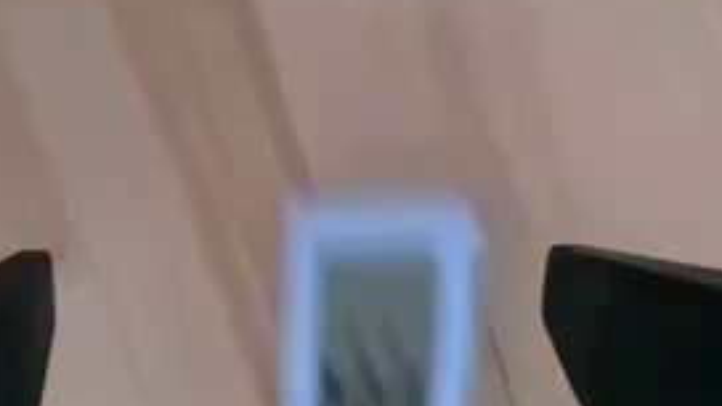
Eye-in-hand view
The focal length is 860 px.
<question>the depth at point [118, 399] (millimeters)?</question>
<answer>180 mm</answer>
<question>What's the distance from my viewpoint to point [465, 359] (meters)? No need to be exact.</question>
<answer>0.17 m</answer>
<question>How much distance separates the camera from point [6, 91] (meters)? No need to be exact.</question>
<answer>0.16 m</answer>
